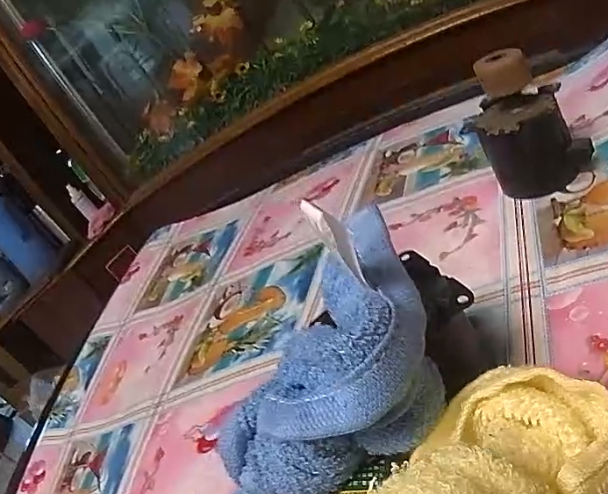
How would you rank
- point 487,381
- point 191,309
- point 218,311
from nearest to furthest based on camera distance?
point 487,381 → point 218,311 → point 191,309

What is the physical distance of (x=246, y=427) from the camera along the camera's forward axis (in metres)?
0.21

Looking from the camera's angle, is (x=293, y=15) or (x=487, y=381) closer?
(x=487, y=381)

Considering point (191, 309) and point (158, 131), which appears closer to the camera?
point (191, 309)

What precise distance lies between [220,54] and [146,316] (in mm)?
952

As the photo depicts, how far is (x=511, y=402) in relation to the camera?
0.454 feet

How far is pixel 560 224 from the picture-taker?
29.8 cm

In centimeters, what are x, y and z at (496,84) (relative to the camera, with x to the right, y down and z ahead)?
(11.3, -10.9, 32.1)

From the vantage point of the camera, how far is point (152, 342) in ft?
1.75

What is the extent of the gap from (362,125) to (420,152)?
83.3cm

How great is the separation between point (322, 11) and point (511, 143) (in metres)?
1.09

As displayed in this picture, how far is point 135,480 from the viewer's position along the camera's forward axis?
1.183 feet

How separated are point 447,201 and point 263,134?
1.04 metres

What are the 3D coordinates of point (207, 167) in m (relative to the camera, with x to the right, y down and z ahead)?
(-0.270, -0.227, 1.474)

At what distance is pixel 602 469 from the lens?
0.371ft

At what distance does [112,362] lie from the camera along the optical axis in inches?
21.88

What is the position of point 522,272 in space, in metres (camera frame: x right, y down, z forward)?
(0.120, 0.011, 0.283)

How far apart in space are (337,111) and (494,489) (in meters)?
1.26

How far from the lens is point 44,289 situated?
1665 mm

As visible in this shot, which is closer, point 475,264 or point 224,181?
point 475,264

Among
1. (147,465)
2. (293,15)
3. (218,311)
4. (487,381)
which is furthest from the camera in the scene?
(293,15)

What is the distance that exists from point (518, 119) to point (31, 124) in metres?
1.74

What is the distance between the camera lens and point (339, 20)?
4.148ft
